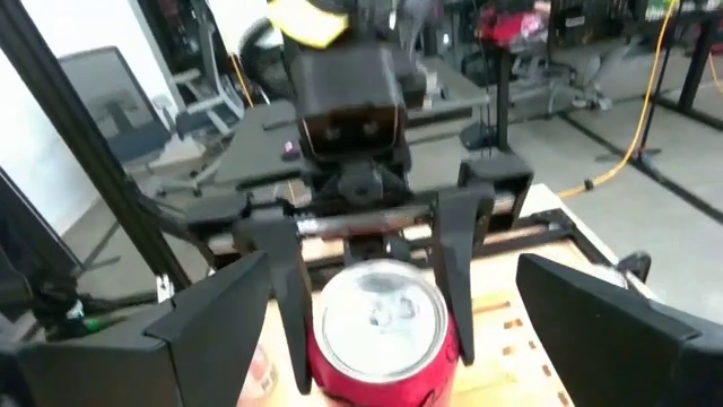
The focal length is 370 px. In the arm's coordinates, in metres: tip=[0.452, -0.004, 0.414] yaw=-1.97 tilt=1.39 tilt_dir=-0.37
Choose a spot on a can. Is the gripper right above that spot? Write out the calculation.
Can: at (382, 335)
Spot straight below the gripper: (419, 365)
Offset right in the image: about -0.013 m
Offset up in the image: about 0.013 m
Image right, in the arm's axes = (cos(yaw), sin(yaw)) = (cos(-1.97), sin(-1.97)) = (-0.389, -0.921)
Image up, in the arm's axes = (-sin(yaw), cos(yaw)) = (0.921, -0.389)
Move = offset right * image right + offset up * image up = -0.013 * (-0.389, -0.921) + 0.013 * (0.921, -0.389) = (0.017, 0.007) m
New position = tip + move = (0.452, -0.004) + (0.017, 0.007) = (0.469, 0.003) m
Length of the move = sqrt(0.017^2 + 0.007^2) = 0.018 m
Lined up (within 0.02 m)? 0.018 < 0.02, so yes
